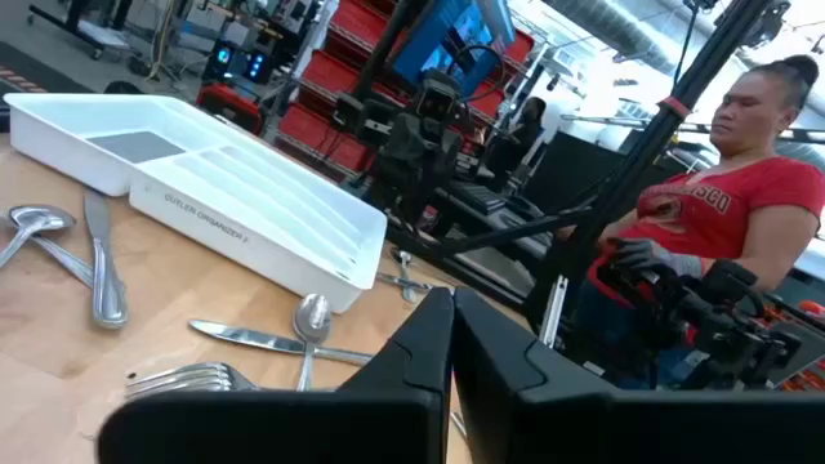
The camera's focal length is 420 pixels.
Q1. What two moves in the plane normal to the approach direction would put the TCP in line with the table knife at pixel column 241, row 335? No need to be exact.
A1. 154 millimeters to the left and 139 millimeters down

Q2. Sideways move to line up with the plain handle at pixel column 330, row 353, please. No need to be exact.
A2. 89 millimeters to the left

Q3. left/right distance from the fingertips to the spoon at pixel column 35, row 218
No need to be exact.
A3. 305 millimeters to the left

Q4. The table knife at pixel column 241, row 335 — depth? No need to be exact.
A4. about 343 millimeters

Q5. Teleop check — nudging the hand 380 millimeters forward, would it still be short of the spoon at pixel column 35, row 218? Reply YES or NO.
A5. NO

Q6. Report the distance the plain handle at pixel column 330, row 353 lies ahead of the fingertips along the gripper's heading. No need to be exact.
A6. about 227 millimeters

